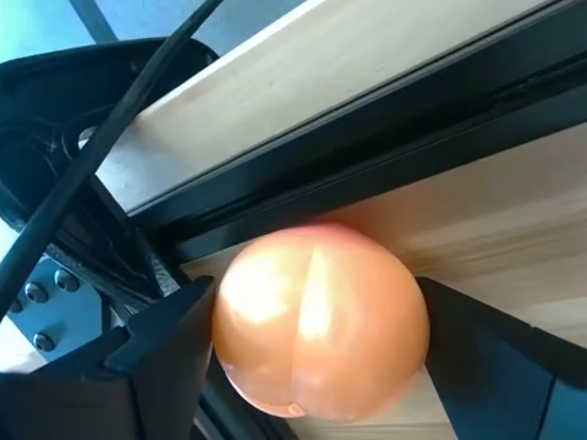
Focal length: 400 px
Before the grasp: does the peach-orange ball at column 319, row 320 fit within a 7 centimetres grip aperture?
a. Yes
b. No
a
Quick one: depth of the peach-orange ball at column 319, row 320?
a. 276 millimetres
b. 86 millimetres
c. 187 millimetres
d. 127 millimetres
b
